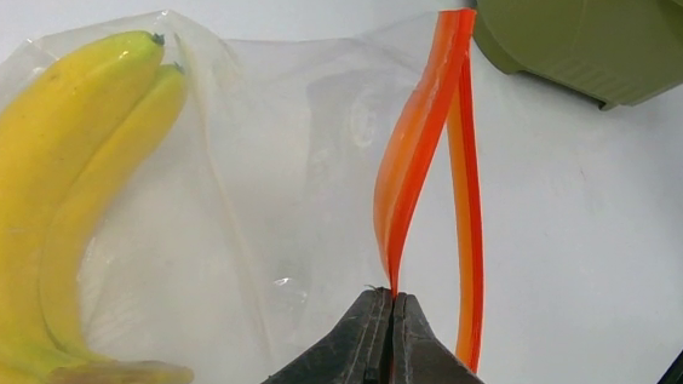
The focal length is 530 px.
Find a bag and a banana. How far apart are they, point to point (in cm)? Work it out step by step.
Bag: pixel (173, 252), depth ≈ 31.8 cm
Banana: pixel (141, 133), depth ≈ 29.6 cm
Difference in the image plane ≈ 6.8 cm
Depth difference = 31.8 − 29.6 = 2.2 cm
Straight-line distance = √(difference in the image plane² + depth difference²) = √(6.8² + 2.2²) = 7.1 cm
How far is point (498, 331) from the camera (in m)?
0.426
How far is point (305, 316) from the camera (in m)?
0.354
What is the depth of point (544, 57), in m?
0.473
